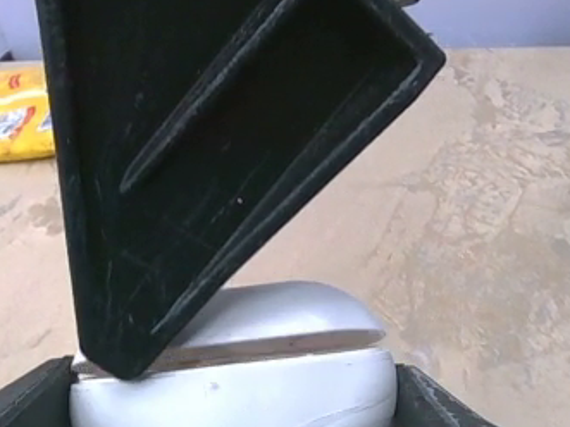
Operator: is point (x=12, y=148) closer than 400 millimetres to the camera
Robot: No
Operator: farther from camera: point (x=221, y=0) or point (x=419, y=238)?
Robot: Point (x=419, y=238)
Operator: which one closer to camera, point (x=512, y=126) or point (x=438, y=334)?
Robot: Point (x=438, y=334)
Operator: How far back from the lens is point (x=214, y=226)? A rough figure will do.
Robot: 118 millimetres
